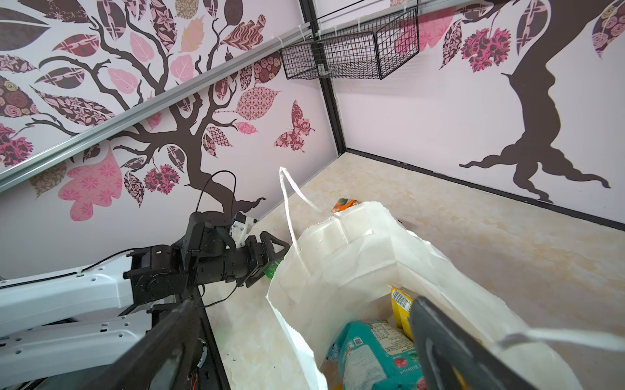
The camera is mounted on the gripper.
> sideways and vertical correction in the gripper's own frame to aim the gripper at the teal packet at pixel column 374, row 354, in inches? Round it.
4 to the right; 10 down
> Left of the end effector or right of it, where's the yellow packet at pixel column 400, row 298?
right
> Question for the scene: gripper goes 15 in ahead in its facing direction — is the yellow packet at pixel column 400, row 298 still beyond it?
no
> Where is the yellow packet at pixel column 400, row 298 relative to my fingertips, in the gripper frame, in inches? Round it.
6 to the right; 9 down; 7 forward
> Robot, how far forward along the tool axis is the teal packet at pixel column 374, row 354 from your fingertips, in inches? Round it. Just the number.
5
